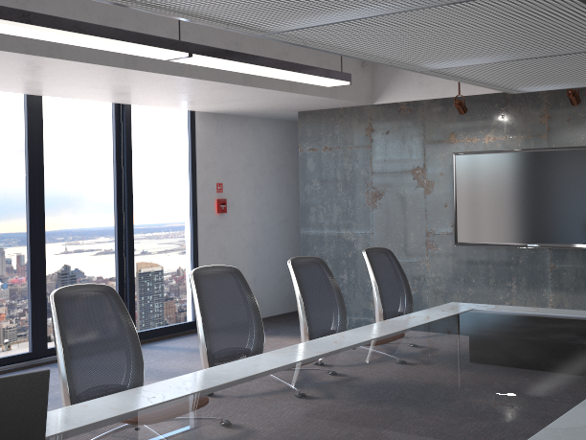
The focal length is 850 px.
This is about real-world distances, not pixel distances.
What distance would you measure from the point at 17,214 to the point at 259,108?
3.05 m

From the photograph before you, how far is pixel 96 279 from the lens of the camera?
8643mm

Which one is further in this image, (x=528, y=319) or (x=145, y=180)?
(x=145, y=180)

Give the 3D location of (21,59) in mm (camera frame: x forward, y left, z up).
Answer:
(5732, 1878, 1107)

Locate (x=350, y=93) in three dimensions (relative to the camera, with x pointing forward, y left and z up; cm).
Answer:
(905, -61, 135)

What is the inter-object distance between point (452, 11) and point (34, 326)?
18.7 ft

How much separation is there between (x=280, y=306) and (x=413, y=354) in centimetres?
688

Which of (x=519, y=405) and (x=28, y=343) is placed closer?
(x=519, y=405)

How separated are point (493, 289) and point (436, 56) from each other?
14.8ft

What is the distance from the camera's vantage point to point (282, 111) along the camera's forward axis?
9.96 meters

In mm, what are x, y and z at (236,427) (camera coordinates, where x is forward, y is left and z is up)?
(3039, 201, -734)

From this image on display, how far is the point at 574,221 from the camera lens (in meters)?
8.17

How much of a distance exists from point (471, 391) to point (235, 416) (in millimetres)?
1015

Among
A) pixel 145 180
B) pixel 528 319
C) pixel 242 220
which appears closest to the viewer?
pixel 528 319

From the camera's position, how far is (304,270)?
213 inches

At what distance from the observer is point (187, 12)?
11.2 ft

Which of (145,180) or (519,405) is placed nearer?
(519,405)

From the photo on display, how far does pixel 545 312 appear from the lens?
19.0 feet

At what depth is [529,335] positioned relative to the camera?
16.0 feet

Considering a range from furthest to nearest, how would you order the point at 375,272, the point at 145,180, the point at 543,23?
the point at 145,180
the point at 375,272
the point at 543,23

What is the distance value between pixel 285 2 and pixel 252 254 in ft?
24.7

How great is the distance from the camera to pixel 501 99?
864 cm

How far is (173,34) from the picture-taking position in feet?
22.1
